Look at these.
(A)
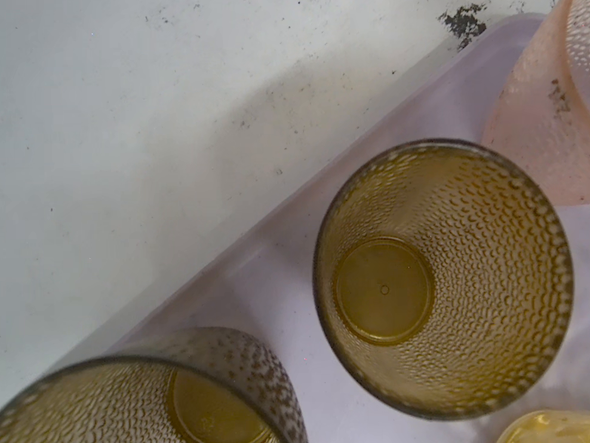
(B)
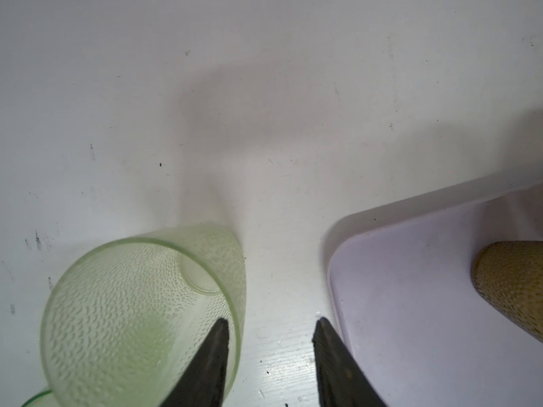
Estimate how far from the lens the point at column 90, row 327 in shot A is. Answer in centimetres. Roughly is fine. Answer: 19 cm
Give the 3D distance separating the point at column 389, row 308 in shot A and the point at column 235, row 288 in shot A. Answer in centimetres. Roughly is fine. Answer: 7 cm
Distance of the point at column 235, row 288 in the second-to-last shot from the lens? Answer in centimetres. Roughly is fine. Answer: 19 cm
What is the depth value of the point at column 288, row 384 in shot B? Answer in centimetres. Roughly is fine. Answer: 21 cm
